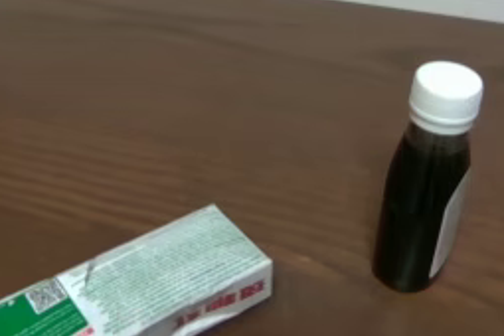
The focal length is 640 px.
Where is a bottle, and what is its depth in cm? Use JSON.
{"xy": [425, 184], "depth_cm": 28.7}
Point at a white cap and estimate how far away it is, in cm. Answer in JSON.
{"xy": [447, 84], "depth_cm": 27.1}
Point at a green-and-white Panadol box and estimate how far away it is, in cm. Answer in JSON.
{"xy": [91, 323], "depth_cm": 25.6}
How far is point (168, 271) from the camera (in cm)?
28.3
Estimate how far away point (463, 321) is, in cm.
30.6
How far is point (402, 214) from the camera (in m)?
0.298
